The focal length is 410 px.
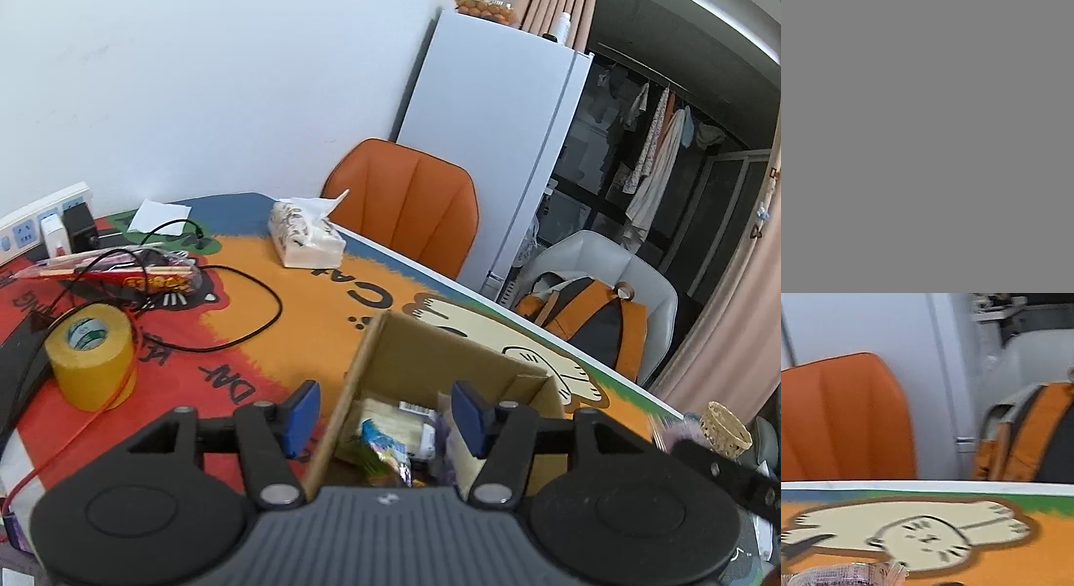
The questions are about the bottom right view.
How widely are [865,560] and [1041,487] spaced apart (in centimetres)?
25.0

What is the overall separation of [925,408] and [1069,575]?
865 millimetres

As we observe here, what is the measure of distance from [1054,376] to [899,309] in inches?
18.15

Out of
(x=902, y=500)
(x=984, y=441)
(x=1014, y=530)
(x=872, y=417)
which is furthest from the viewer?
(x=872, y=417)

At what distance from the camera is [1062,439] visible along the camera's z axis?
76.5 cm

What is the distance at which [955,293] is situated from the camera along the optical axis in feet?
3.79

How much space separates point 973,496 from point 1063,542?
6.06 inches

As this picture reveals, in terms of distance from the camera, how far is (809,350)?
1.21m

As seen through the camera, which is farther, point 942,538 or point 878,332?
point 878,332

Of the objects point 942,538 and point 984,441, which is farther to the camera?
point 984,441

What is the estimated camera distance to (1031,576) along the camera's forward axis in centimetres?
36.4

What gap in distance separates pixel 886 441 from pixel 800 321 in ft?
1.52

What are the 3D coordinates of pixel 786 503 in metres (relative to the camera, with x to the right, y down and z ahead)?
(-0.214, 0.096, 0.597)

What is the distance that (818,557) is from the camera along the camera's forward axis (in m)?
0.44

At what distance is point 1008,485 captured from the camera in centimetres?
54.9

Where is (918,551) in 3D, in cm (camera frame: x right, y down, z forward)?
(-0.8, 11.8, 42.8)

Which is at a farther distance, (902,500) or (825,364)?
(825,364)

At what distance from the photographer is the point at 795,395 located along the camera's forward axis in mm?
1117

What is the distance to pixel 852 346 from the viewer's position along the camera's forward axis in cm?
117.0

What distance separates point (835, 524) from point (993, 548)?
0.693 ft

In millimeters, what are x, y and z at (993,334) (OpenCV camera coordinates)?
(306, -470, 1792)

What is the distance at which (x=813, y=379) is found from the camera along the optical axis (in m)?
1.14

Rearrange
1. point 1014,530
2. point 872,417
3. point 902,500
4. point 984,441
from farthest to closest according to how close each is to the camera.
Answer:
point 872,417 > point 984,441 > point 902,500 > point 1014,530
